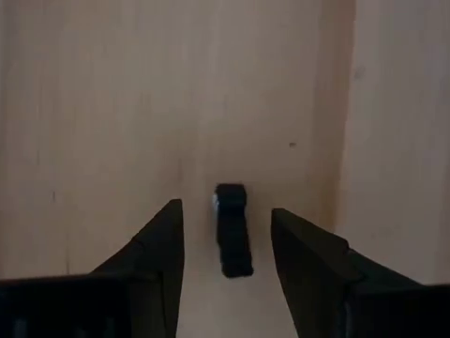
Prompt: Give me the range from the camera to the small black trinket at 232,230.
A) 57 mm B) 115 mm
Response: B

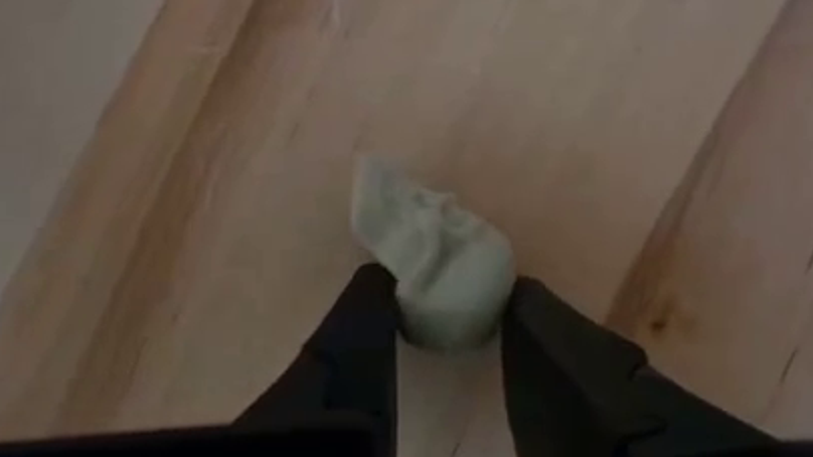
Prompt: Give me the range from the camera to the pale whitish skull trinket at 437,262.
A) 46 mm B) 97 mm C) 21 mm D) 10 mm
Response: B

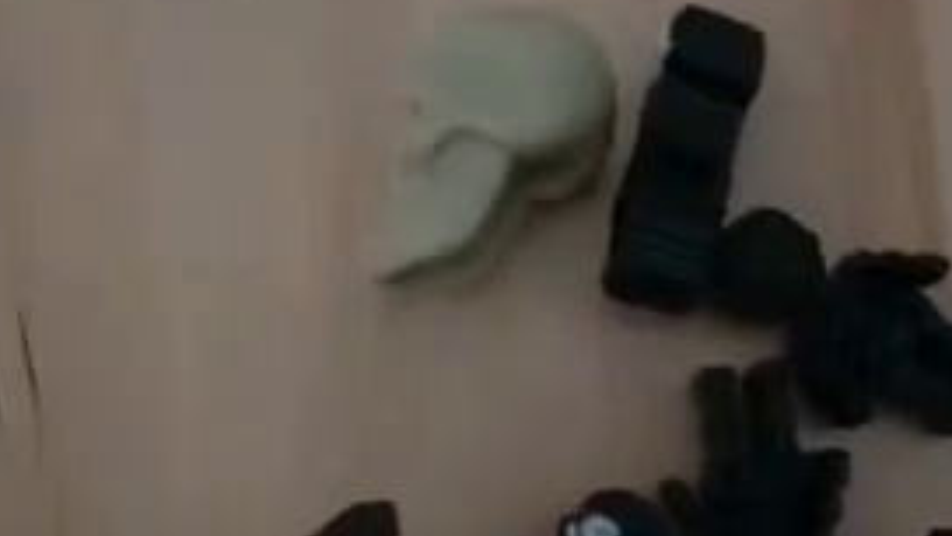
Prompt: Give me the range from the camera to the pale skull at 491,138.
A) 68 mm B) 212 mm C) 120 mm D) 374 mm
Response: C

